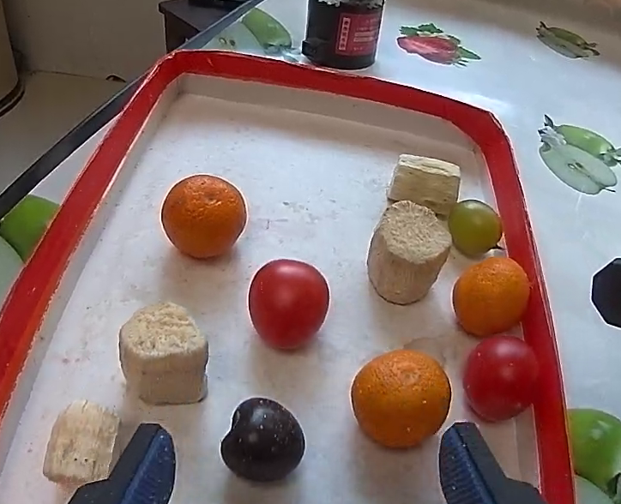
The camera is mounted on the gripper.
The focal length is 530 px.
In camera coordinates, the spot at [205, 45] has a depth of 358 mm.
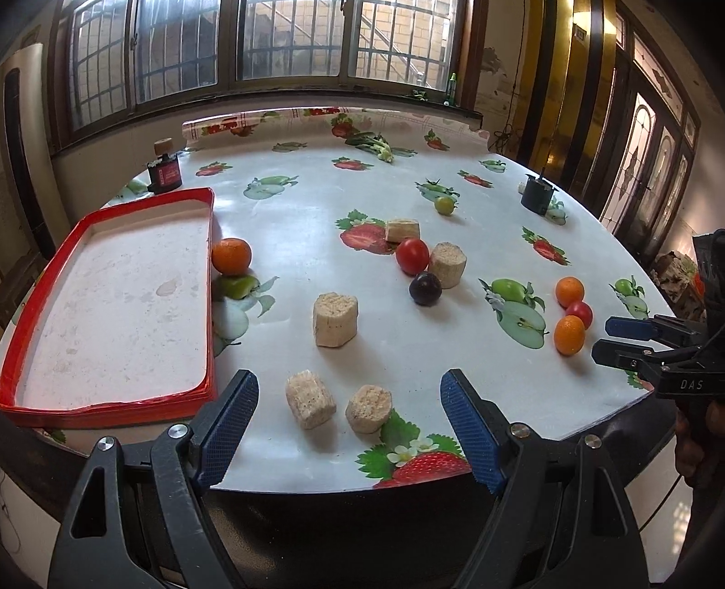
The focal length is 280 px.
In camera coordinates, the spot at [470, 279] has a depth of 268 mm.
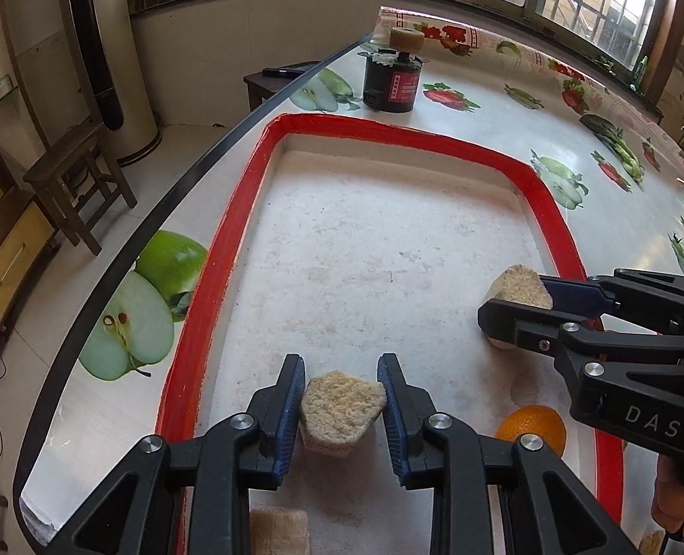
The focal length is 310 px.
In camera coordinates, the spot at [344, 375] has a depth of 102 mm.
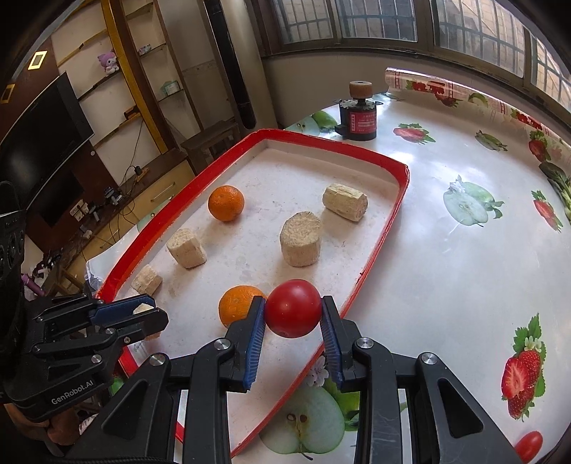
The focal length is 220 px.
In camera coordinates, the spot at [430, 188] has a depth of 210 mm.
